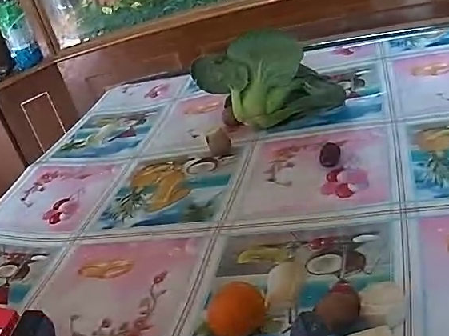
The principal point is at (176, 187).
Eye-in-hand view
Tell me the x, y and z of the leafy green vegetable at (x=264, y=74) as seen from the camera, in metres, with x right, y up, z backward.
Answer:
[0.091, 0.115, -0.471]
